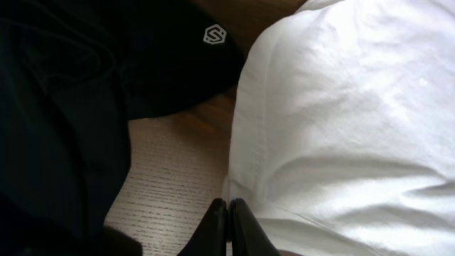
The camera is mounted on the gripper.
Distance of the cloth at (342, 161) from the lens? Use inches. Approximately 7.9 in.
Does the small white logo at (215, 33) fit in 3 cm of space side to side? Yes
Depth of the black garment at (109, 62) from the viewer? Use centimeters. Estimated at 16.4 cm.
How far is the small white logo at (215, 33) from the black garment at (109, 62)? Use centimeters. ~8.4 cm
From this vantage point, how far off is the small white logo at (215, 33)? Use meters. Its depth is about 0.188 m.
